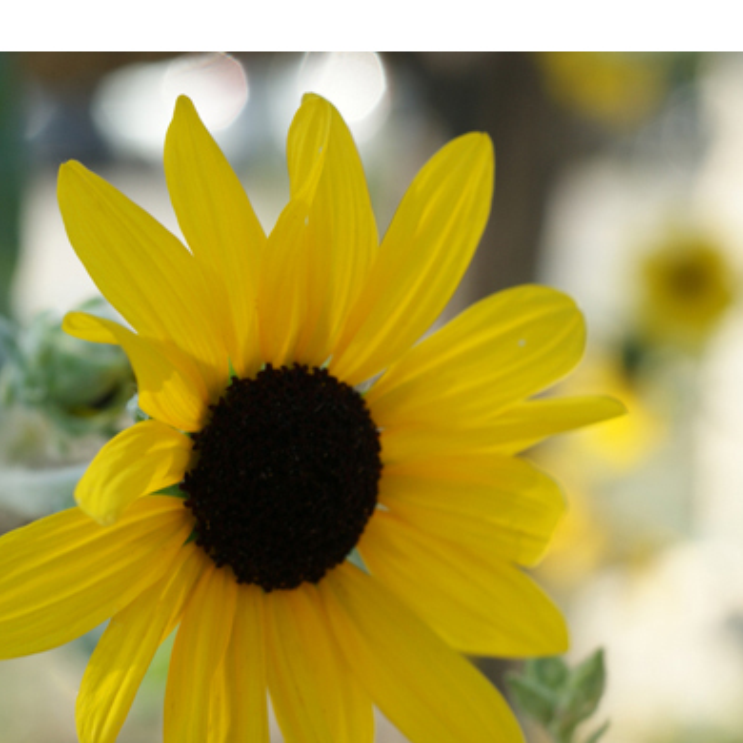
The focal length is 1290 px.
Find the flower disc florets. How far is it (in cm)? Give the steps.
Pixel: (284, 477)
Opposite edges: (252, 583), (315, 368)
Apparent size = √((315 − 252)² + (583 − 368)²) = 224 px
True size ≈ 3.1 cm
Distance = focal length × true size / apparent size = 1290 × 3.1 / 224 = 17.9 cm
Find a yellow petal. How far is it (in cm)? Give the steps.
Pixel: (216, 221)
Opposite edges: (180, 98), (254, 366)
Apparent size = √((254 − 180)² + (366 − 98)²) = 278 px
True size ≈ 3.5 cm
Distance = focal length × true size / apparent size = 1290 × 3.5 / 278 = 16.2 cm
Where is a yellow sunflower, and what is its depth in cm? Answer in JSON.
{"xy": [294, 479], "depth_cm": 17.8}
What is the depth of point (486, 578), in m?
0.18
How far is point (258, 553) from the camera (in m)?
0.18
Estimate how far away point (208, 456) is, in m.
0.17
